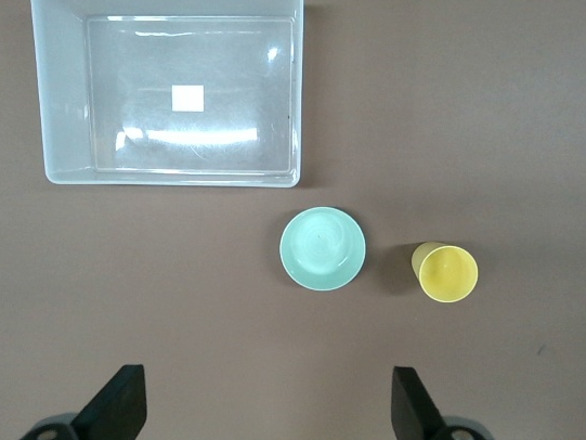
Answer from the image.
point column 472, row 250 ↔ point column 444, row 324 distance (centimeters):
12.3
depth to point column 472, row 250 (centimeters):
62.8
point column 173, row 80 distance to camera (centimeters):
60.5
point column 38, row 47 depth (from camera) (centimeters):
51.2
